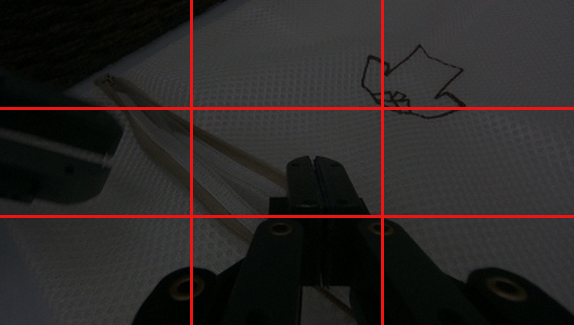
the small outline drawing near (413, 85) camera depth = 17cm.
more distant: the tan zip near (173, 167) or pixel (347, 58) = Pixel (347, 58).
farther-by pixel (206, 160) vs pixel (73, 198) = 5cm.
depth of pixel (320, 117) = 16cm.
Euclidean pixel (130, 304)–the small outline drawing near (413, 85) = 18cm.
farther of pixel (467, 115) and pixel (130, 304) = Pixel (467, 115).
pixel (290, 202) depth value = 8cm.
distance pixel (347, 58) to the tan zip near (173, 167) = 12cm.
